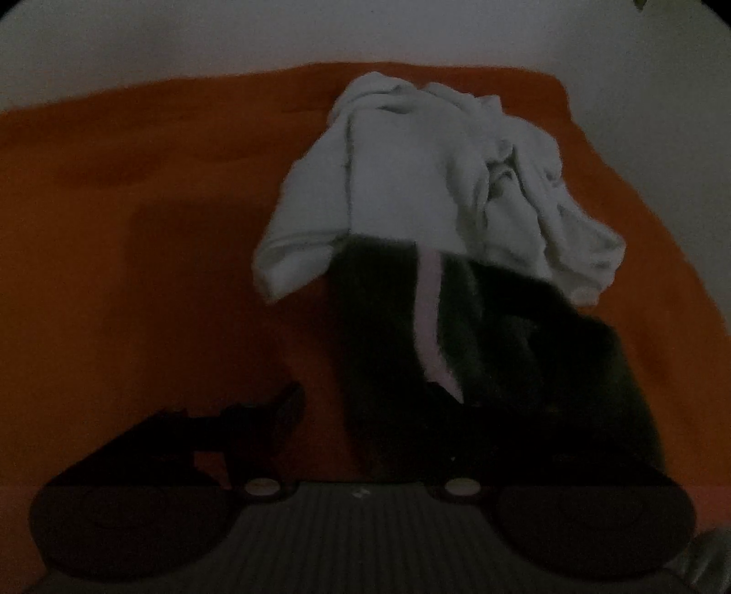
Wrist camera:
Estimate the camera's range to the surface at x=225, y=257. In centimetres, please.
15.8cm

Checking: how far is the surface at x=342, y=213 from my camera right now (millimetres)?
158mm

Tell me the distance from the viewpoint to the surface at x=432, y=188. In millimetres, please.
178mm

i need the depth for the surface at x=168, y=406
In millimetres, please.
116mm

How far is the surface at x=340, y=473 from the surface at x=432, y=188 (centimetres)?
15.1cm

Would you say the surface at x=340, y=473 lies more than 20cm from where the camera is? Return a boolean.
false

